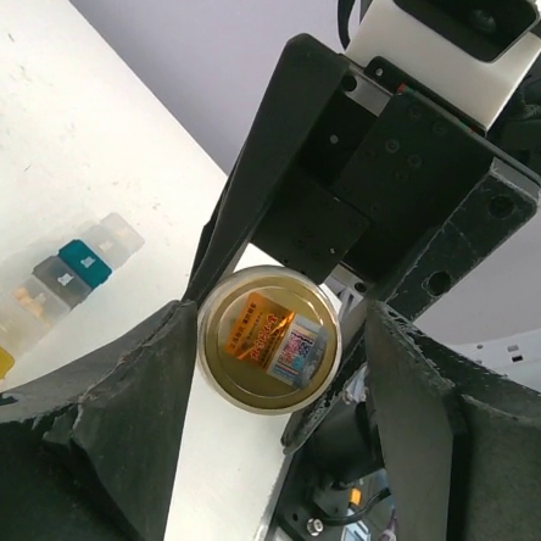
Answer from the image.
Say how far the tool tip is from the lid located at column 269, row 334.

1.9 centimeters

